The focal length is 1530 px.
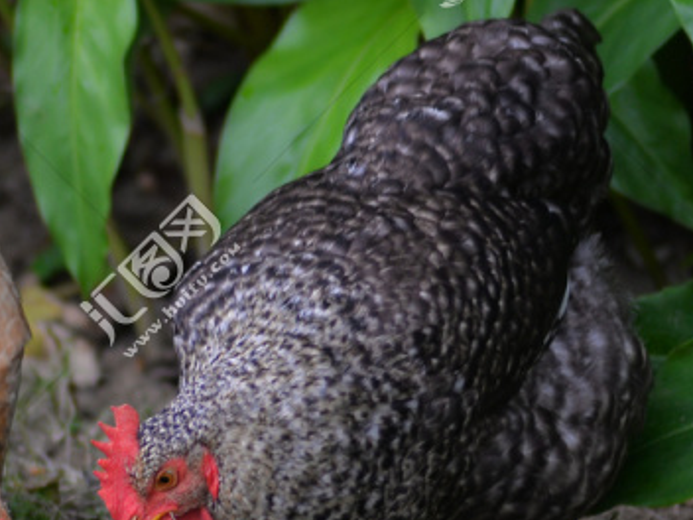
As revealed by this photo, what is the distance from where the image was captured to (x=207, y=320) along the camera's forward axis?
330cm

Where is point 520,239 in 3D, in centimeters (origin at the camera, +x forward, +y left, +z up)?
(348, -38, 5)

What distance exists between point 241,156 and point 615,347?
105 cm

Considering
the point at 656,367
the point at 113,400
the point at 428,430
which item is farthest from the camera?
the point at 113,400

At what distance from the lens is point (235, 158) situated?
12.8ft

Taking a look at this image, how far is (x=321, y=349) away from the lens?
10.2ft

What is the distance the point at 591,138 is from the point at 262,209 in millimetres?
806

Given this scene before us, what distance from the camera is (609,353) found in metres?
3.53

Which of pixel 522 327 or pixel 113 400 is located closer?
pixel 522 327

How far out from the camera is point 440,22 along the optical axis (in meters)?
3.75

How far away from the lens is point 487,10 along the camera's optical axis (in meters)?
3.73

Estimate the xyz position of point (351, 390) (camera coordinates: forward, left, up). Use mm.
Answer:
(3084, -8, -263)

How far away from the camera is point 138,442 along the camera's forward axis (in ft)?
10.0

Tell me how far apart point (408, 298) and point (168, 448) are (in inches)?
23.1

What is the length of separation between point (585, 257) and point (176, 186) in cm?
217

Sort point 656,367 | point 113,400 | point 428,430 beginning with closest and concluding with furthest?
1. point 428,430
2. point 656,367
3. point 113,400

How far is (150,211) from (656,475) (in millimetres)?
2364

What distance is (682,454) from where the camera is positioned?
12.0ft

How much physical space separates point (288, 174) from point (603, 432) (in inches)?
40.0

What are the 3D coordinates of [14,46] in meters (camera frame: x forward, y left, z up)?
(3.88, 0.85, 0.55)

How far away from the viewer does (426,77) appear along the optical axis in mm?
3638

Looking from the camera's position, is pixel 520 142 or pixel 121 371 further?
pixel 121 371

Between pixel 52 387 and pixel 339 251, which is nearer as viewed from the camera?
pixel 339 251
